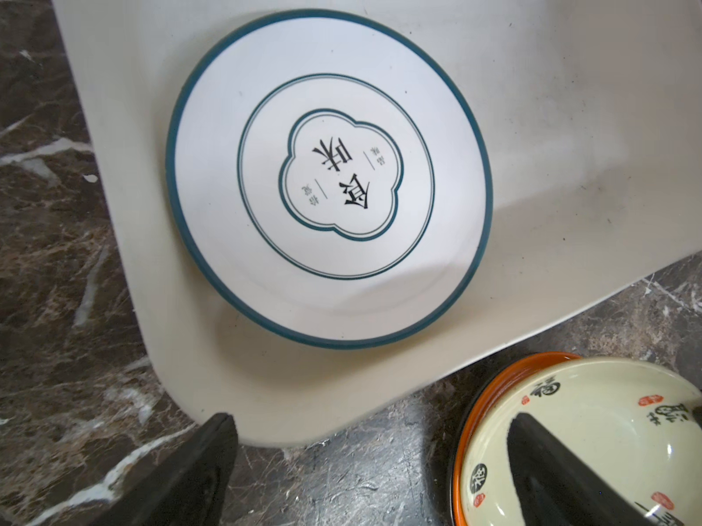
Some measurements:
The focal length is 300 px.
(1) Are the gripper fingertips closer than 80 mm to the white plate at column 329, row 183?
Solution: No.
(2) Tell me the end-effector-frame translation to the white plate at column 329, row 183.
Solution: The gripper should go 2.2 cm to the left, 5.0 cm up and 11.0 cm forward.
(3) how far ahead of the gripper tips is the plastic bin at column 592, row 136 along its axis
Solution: Close to 21.9 cm.
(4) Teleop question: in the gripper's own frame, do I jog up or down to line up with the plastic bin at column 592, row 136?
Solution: To aim directly at the plastic bin at column 592, row 136, the end effector must shift, in its own frame, up.
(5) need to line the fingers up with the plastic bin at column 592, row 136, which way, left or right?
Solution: Right, as far as I can tell.
